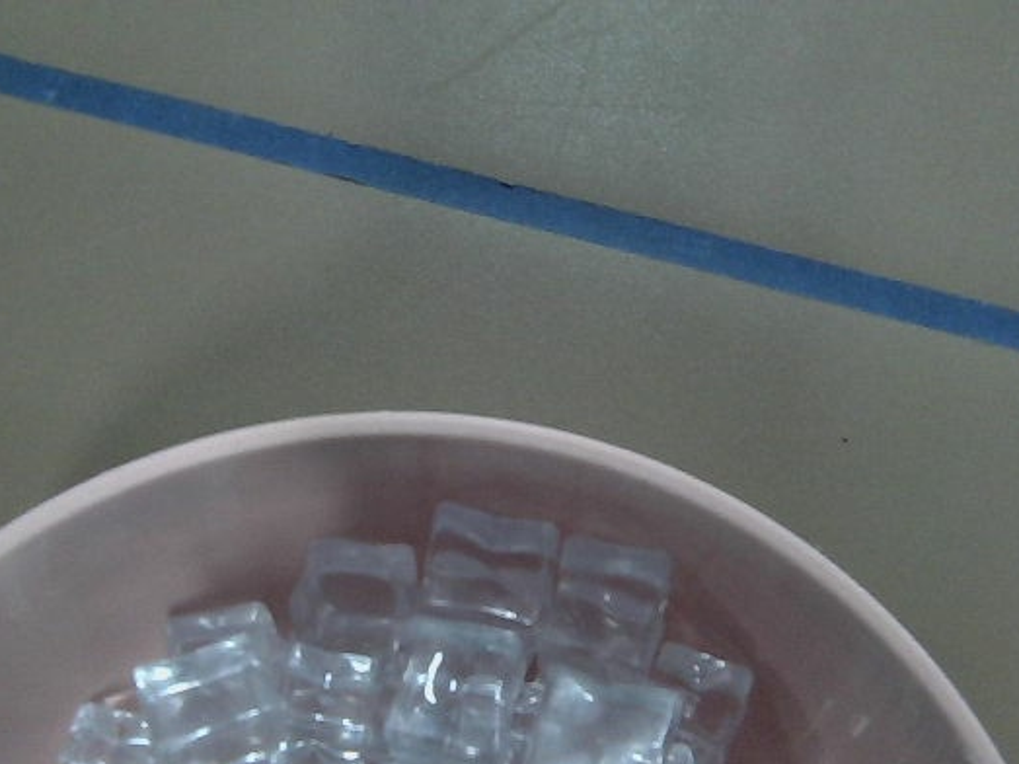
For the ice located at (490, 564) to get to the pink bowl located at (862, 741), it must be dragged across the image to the right.
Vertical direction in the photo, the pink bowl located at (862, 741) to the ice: up.
